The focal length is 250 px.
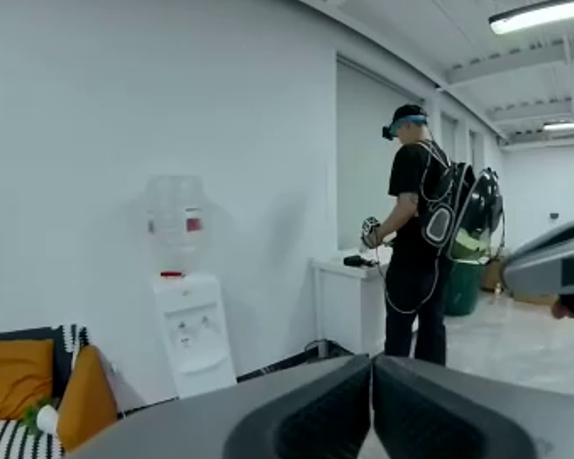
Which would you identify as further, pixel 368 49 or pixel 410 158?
pixel 368 49

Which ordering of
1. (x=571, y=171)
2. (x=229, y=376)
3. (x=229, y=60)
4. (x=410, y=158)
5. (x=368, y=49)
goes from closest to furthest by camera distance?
(x=410, y=158)
(x=229, y=376)
(x=229, y=60)
(x=368, y=49)
(x=571, y=171)

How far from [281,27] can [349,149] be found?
3.899ft

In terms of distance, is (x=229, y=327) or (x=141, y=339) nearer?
(x=141, y=339)

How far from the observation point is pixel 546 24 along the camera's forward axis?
121.3 cm

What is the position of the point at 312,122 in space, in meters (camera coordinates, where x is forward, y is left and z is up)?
(1.936, -0.168, 0.837)

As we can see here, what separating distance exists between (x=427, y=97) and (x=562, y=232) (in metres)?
3.588

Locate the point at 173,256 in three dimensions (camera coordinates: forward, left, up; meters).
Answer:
(1.275, 0.555, -0.128)

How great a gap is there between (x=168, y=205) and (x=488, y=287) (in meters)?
3.711

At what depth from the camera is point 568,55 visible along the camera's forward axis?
1.211 meters

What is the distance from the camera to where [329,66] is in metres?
1.982

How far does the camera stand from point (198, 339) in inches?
49.99

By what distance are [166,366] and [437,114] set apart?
3.871 meters

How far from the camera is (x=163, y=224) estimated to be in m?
1.245

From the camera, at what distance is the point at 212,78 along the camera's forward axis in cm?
156.3

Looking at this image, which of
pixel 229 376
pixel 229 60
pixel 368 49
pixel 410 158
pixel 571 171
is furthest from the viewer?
pixel 571 171

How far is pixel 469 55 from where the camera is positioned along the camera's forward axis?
2130 millimetres

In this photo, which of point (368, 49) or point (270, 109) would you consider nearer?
point (270, 109)

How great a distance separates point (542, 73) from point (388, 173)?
267.6 cm

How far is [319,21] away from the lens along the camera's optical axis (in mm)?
1891

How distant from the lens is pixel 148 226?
1.259m

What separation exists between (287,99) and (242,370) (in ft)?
6.433

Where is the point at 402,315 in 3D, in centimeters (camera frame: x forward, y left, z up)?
(119.2, -57.6, -46.0)
